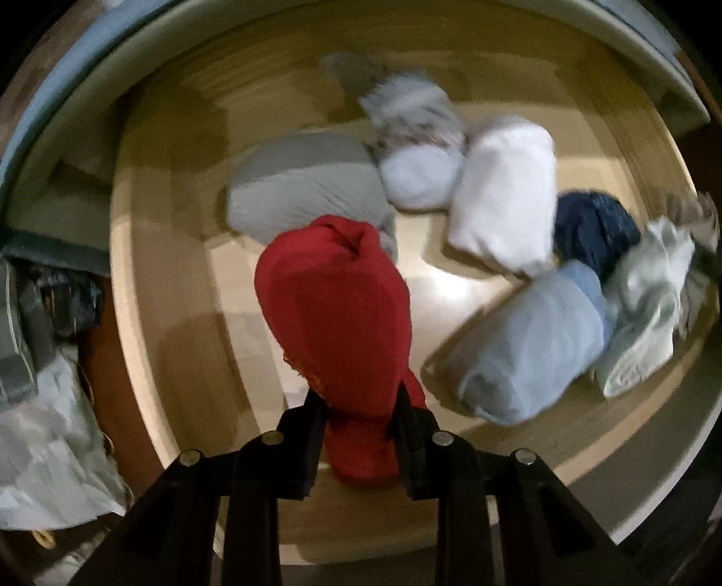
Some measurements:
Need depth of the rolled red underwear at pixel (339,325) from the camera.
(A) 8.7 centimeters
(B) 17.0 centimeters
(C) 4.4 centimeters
(A) 8.7 centimeters
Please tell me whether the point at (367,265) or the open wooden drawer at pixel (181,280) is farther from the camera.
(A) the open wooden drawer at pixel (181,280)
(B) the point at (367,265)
(A) the open wooden drawer at pixel (181,280)
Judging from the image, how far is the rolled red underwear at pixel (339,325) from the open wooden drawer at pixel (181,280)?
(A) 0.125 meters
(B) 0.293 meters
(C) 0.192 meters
(A) 0.125 meters
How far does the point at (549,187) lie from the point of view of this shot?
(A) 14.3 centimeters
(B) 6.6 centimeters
(A) 14.3 centimeters
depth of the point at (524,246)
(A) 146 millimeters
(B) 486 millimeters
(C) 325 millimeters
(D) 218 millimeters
(A) 146 millimeters
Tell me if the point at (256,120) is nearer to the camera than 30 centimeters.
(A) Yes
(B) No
(A) Yes
